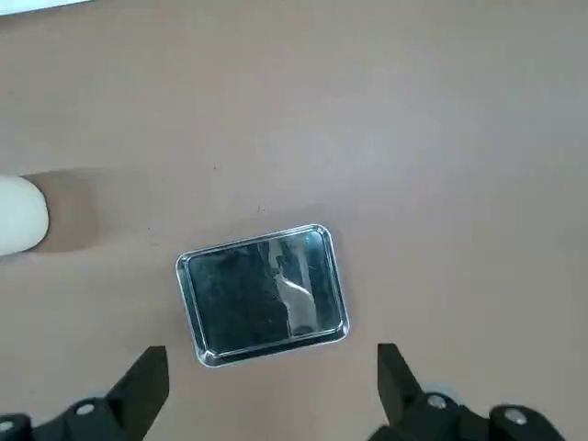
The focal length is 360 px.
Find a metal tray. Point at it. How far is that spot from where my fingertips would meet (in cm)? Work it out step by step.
Where the fingertips would meet: at (275, 346), depth ≈ 15.6 cm
Metal tray: at (262, 296), depth ≈ 60.6 cm
Ahead = object depth - fingertip depth = 60.6 - 15.6 = 45.0 cm
Right of the fingertips ≈ -4.7 cm
Down from the fingertips ≈ 7.2 cm
Total distance = sqrt(ahead^2 + right^2 + down^2) = sqrt(45.0^2 + (-4.7)^2 + 7.2^2) = 45.8 cm
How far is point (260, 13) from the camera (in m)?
0.59
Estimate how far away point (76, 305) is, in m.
0.62
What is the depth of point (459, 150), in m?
0.60
